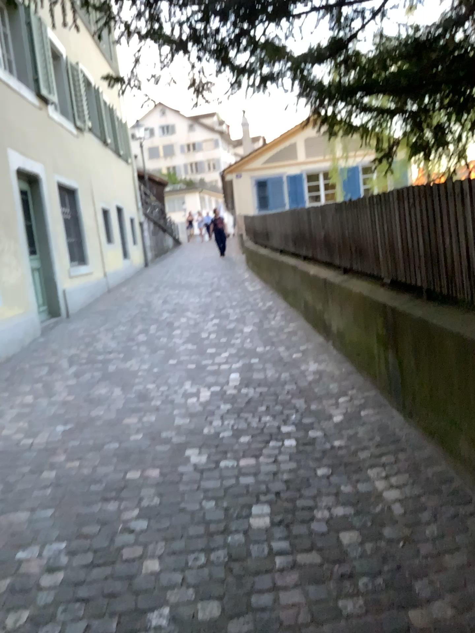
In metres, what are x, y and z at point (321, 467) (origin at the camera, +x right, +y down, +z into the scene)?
(0.47, 0.88, 2.95)

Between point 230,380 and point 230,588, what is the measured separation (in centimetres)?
255

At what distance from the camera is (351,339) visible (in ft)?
14.4

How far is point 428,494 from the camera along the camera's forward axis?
2555 mm

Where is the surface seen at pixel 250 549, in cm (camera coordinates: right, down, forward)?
(6, 103, 228)

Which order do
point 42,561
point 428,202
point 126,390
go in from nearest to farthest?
1. point 42,561
2. point 428,202
3. point 126,390

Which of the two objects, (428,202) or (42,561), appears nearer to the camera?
(42,561)

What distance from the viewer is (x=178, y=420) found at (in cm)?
378

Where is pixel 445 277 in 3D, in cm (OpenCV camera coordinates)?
(109, -17, 276)

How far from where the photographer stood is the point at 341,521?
243cm

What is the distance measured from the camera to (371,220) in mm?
3789

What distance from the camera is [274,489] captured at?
2.75 m

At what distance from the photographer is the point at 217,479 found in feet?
9.51

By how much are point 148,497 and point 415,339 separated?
168 cm

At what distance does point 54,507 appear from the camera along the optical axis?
8.96 ft

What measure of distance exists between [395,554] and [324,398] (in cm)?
184

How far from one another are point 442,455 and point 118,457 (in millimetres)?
1870

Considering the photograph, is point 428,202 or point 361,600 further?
point 428,202

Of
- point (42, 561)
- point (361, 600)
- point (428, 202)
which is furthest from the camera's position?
point (428, 202)

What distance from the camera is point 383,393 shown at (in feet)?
12.1

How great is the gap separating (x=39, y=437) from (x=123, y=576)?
1.75 meters

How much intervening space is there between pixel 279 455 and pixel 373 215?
1775 mm
